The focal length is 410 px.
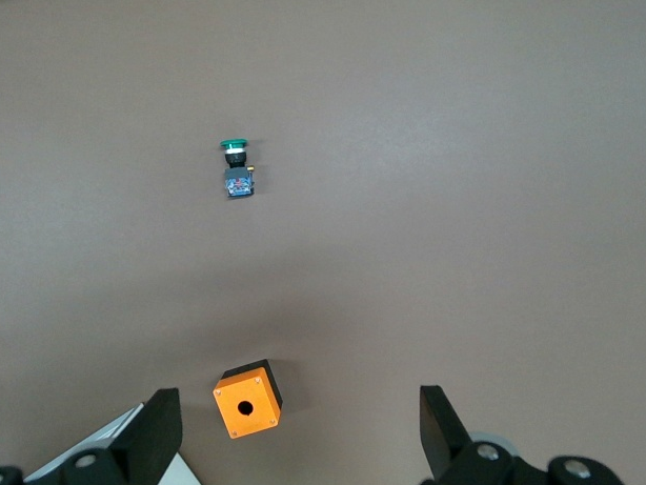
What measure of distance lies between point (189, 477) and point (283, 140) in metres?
0.538

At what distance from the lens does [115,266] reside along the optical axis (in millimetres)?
613

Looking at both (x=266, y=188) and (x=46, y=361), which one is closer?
(x=266, y=188)

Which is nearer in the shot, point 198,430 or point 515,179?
point 515,179

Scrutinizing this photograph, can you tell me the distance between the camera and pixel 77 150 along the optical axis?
0.592 metres

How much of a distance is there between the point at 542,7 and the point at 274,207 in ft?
1.512

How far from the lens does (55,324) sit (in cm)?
62.7

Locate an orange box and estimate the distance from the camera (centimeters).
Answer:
[246, 398], 56.9 centimeters

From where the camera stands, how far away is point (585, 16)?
549 millimetres

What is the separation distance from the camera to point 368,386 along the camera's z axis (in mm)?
629

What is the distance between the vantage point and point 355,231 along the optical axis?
59.8 cm

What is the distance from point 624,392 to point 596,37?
528 millimetres

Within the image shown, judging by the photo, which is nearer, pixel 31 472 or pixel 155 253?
pixel 155 253

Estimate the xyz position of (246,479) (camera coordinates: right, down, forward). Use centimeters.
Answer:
(-12.4, 38.5, 65.5)

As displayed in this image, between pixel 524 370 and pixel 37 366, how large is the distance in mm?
760

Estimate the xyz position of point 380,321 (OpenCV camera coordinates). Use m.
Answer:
(0.087, 0.119, 0.615)

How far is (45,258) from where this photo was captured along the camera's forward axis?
61.3 cm

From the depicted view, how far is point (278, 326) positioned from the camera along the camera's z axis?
0.620 meters

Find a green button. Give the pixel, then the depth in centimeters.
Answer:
(238, 168), 56.3 centimeters
